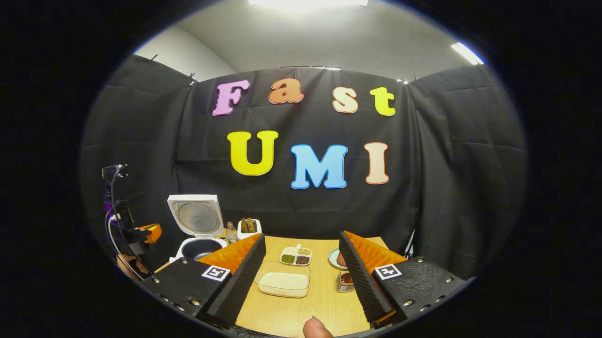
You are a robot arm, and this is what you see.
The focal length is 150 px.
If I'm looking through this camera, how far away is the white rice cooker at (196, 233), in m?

0.526

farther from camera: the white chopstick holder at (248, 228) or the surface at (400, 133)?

surface at (400, 133)

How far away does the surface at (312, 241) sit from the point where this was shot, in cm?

83.0

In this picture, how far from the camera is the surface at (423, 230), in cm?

68.9

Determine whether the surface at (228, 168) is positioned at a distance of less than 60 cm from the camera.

nope

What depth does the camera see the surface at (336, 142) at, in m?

0.918

